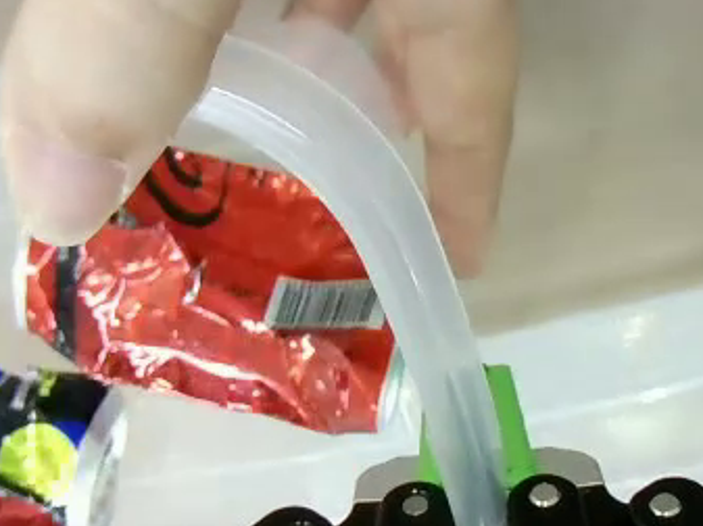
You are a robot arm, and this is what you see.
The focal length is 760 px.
**Question:** So how far away from us is pixel 639,157 in this picture? Answer in m.
**Answer:** 0.350m

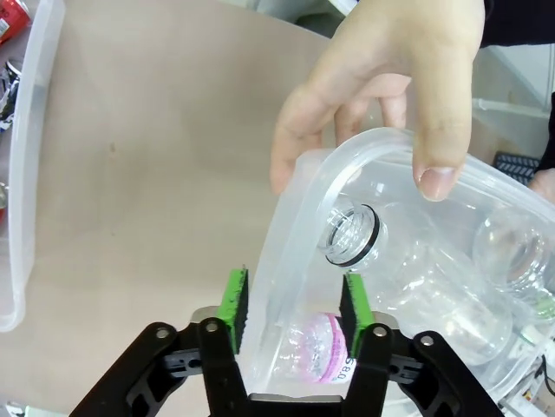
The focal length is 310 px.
**Question:** So how far away from us is pixel 252,200 in this picture? Answer in m.
**Answer:** 0.349m

